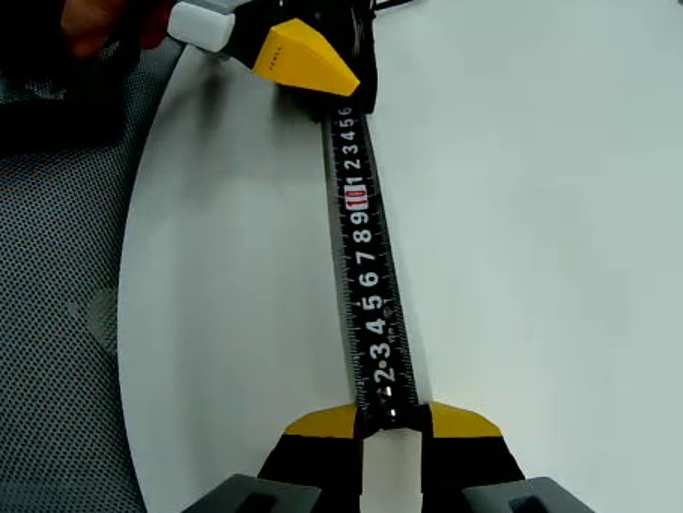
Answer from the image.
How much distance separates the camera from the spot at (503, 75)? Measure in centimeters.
17.2 cm from the camera.
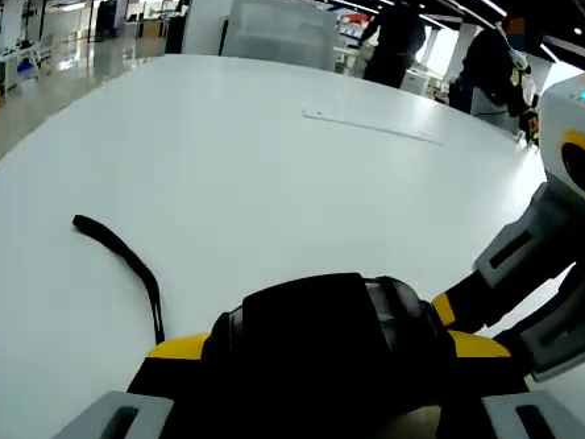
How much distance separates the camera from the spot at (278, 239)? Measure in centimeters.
21.0 cm from the camera.
